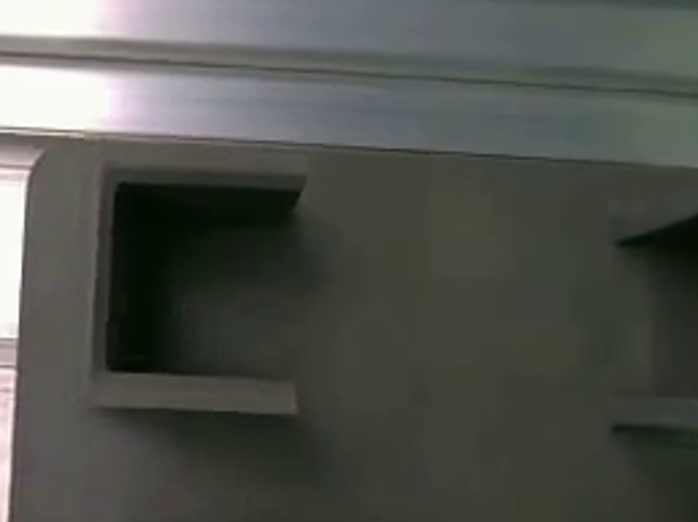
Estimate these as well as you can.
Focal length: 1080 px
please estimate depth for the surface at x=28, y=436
The surface at x=28, y=436 is at a depth of 18.7 cm.

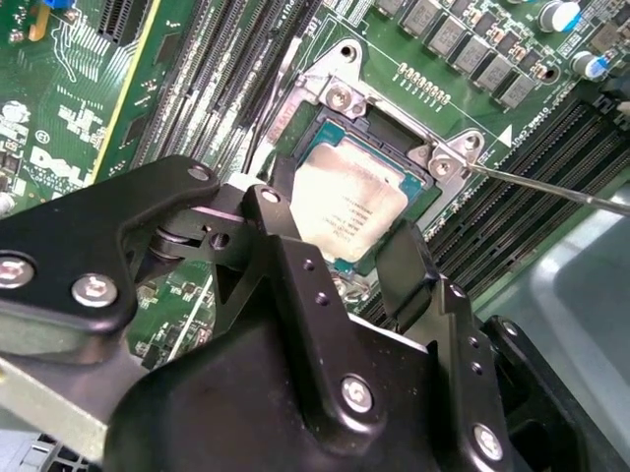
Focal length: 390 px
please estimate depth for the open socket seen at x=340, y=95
The open socket seen at x=340, y=95 is at a depth of 13.4 cm.

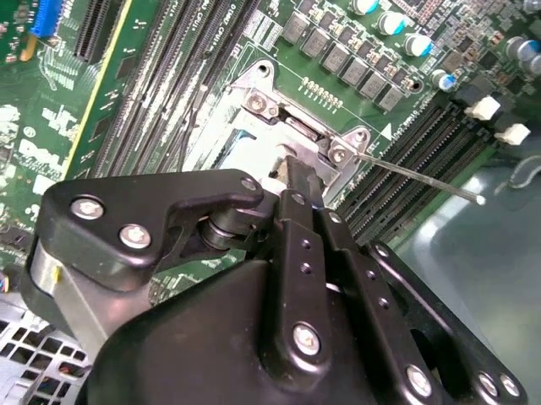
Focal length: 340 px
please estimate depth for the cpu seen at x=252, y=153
The cpu seen at x=252, y=153 is at a depth of 16.3 cm.

